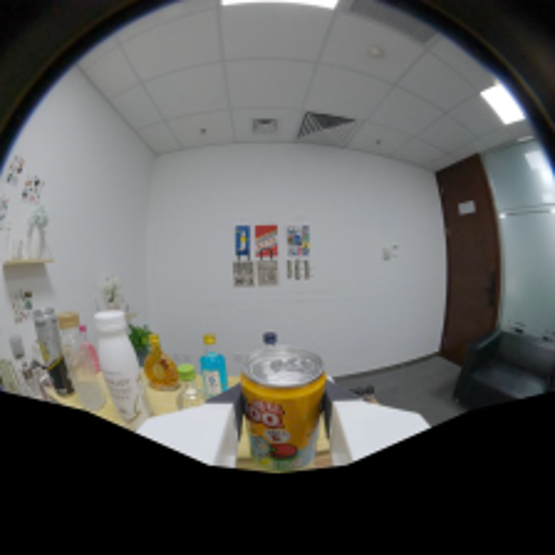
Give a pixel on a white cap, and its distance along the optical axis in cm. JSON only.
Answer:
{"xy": [110, 323], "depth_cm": 16.8}

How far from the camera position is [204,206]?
190.8 cm

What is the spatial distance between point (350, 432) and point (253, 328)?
1.99 metres

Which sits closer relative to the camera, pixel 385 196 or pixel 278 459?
pixel 278 459

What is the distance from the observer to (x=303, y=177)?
198.1 centimetres

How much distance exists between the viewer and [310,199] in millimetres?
1997

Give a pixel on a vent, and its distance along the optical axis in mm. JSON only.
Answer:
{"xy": [325, 122], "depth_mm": 1568}

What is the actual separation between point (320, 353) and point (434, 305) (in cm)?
160.7

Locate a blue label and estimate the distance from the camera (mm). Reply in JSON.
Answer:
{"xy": [214, 365], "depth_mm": 277}

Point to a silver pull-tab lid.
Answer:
[283, 365]

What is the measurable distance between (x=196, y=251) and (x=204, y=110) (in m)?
1.31

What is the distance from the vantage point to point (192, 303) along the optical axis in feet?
6.35

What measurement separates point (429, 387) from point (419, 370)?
1.416ft

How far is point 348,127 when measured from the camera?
1.60 meters

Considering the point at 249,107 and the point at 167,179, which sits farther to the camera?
the point at 167,179

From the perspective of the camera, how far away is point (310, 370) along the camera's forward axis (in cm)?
10.7

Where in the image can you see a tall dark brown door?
[469, 253]

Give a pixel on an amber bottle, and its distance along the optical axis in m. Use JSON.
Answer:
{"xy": [159, 365], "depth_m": 0.279}

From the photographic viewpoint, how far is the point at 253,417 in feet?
0.33

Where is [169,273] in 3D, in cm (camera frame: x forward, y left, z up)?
(190.3, 103.6, 5.0)

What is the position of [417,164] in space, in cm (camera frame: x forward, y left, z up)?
(205.5, -180.9, 148.1)

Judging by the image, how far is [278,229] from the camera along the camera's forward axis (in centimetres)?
198.1

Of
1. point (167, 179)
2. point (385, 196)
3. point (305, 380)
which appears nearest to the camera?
point (305, 380)
